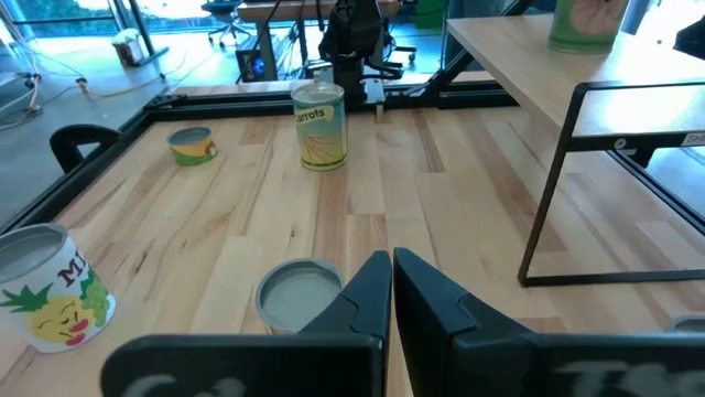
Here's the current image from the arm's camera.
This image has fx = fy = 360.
### What is the real-world size of the yellow-green can at pixel 320,106 at its longest? Use a full sentence.
The longest measurement of the yellow-green can at pixel 320,106 is around 0.113 m.

### What is the distance between the camera and the pineapple can at pixel 57,302? Use a full sentence.
From the lens, the pineapple can at pixel 57,302 is about 0.265 m away.

### Could a parallel gripper set to 0.1 m close around the yellow-green can at pixel 320,106? True or false?
true

